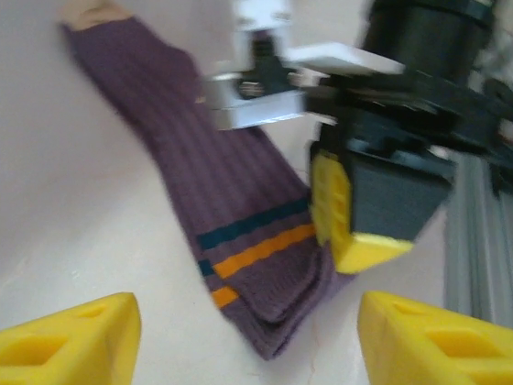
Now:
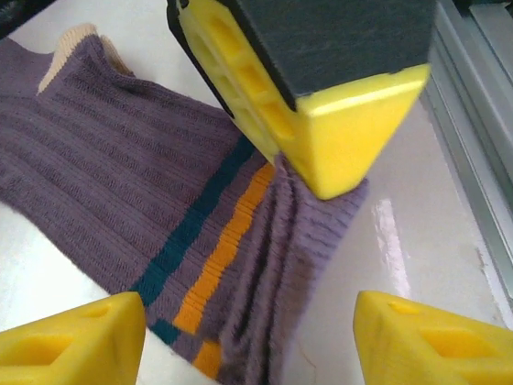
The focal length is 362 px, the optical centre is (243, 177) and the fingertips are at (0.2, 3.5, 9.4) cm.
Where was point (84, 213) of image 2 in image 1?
[193, 181]
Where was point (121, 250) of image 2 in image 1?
[204, 212]
